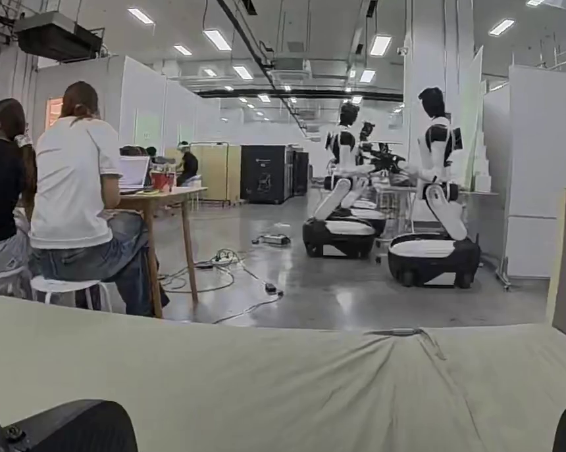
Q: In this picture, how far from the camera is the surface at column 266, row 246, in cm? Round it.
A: 416cm
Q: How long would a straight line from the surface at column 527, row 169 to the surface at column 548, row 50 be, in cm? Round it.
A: 590cm
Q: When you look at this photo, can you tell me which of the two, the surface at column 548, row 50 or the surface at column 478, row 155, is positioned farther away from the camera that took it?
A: the surface at column 548, row 50
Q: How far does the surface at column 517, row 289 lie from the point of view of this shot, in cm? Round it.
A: 248cm
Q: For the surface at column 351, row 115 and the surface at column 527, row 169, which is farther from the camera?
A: the surface at column 351, row 115
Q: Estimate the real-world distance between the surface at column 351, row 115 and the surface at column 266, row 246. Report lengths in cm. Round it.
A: 169cm
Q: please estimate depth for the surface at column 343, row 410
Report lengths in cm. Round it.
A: 58cm
